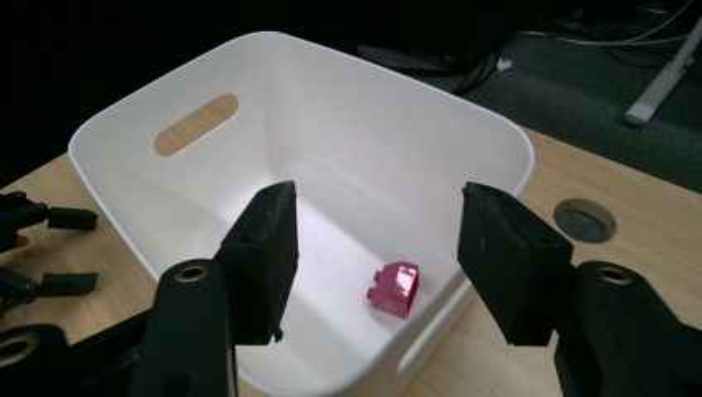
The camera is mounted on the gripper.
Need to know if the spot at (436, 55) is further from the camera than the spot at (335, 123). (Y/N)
Y
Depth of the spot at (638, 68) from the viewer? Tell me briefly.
About 1.42 m.
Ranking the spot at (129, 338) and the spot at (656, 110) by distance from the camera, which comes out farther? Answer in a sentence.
I'd go with the spot at (656, 110).
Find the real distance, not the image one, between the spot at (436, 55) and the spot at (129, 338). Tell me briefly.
Around 1.69 m.
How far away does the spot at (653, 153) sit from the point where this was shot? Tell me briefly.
Roughly 1.16 m.
